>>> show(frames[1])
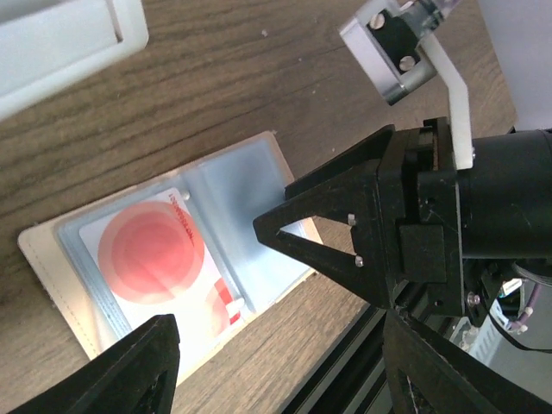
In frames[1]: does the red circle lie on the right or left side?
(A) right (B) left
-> (B)
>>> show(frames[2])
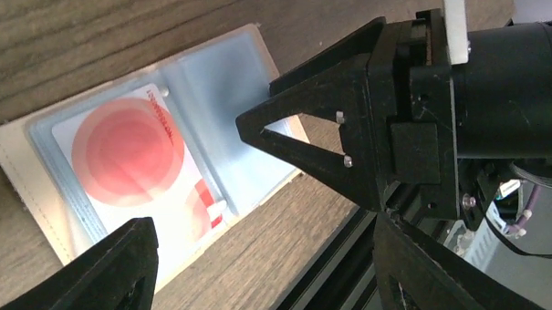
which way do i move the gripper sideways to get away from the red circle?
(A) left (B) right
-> (B)
